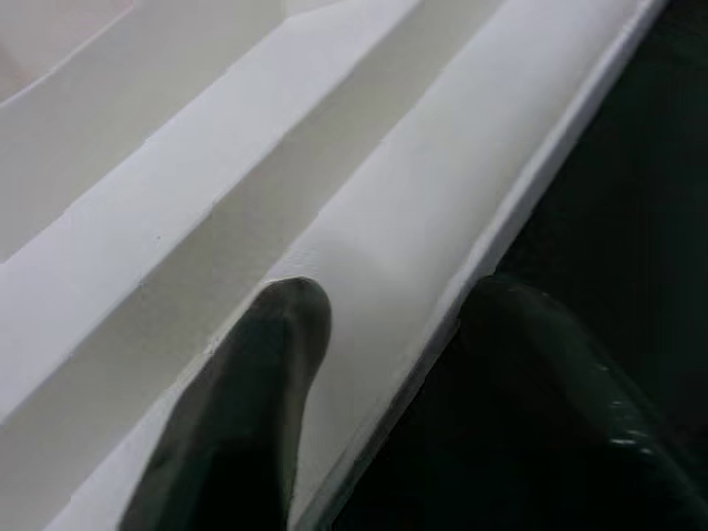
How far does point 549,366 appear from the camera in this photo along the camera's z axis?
0.211 feet

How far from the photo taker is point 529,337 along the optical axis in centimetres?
7.2

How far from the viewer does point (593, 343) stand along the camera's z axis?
7.5 centimetres

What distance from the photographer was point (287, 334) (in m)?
0.07

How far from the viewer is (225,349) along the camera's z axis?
6.8 centimetres

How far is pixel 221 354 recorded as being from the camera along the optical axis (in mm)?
68

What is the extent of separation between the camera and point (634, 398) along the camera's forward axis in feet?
0.24

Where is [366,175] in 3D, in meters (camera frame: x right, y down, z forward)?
(0.004, -0.032, 0.156)

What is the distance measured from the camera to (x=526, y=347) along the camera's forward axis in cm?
7.1

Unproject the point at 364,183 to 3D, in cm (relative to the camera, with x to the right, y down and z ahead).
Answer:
(0.3, -2.9, 15.4)

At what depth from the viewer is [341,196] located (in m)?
0.15
